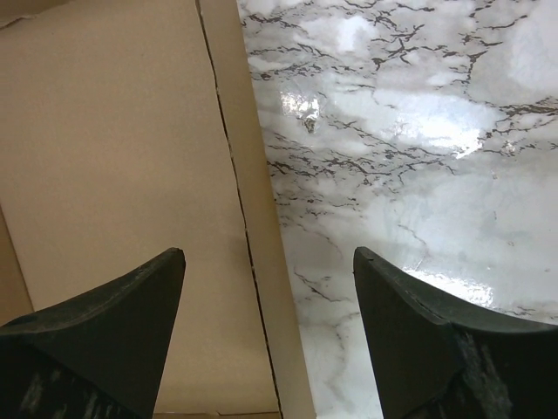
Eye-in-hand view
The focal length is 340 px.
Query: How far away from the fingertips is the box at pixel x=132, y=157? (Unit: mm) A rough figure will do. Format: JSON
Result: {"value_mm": 103}
